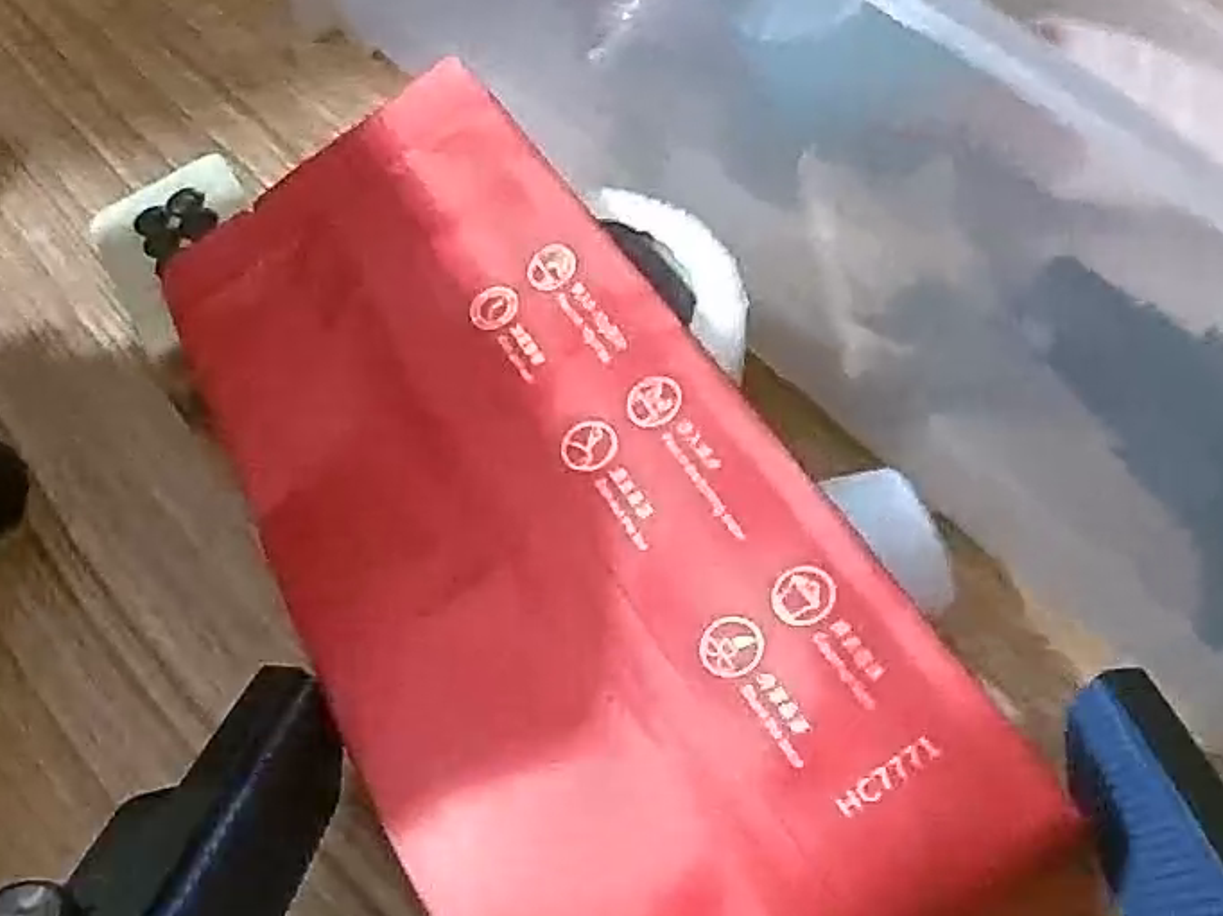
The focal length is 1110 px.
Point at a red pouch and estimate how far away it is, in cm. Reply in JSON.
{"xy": [702, 809], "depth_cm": 9.4}
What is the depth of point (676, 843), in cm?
9.3
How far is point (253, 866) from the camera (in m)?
0.087
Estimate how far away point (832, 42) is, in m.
0.102
